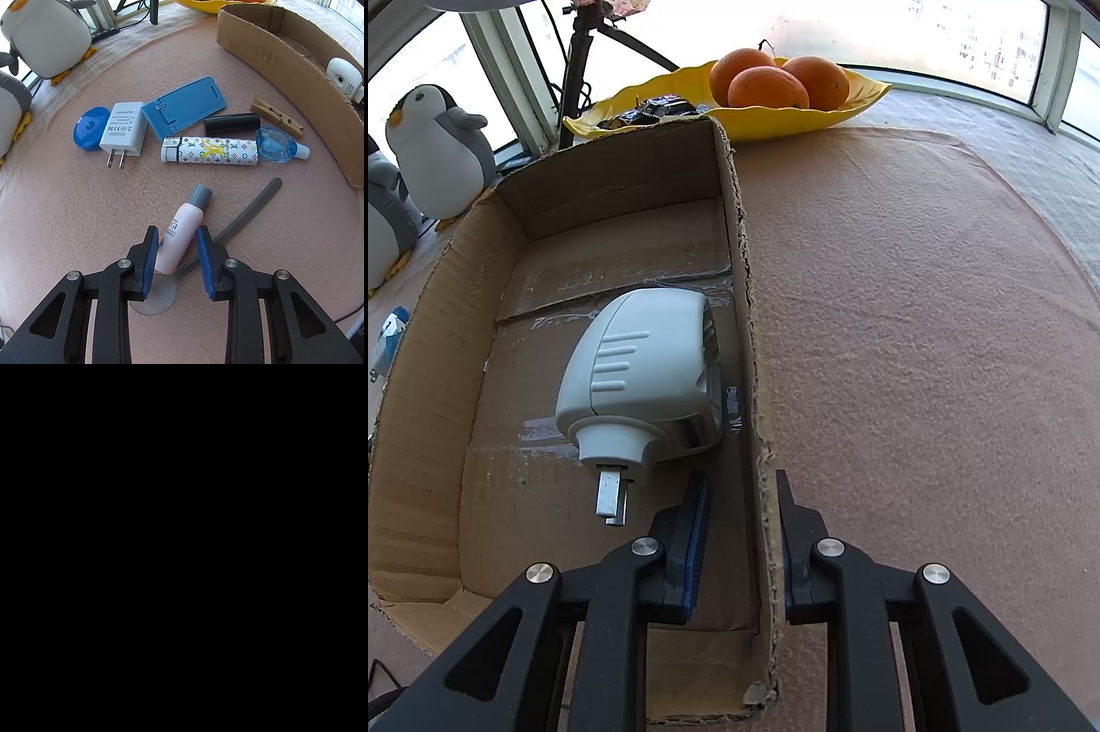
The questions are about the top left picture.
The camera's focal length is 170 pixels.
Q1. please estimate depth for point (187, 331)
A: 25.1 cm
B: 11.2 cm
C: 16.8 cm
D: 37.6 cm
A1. B: 11.2 cm

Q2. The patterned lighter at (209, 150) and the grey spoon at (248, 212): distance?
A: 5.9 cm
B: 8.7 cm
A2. A: 5.9 cm

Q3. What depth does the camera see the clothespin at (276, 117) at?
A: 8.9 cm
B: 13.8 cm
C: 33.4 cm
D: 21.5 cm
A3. B: 13.8 cm

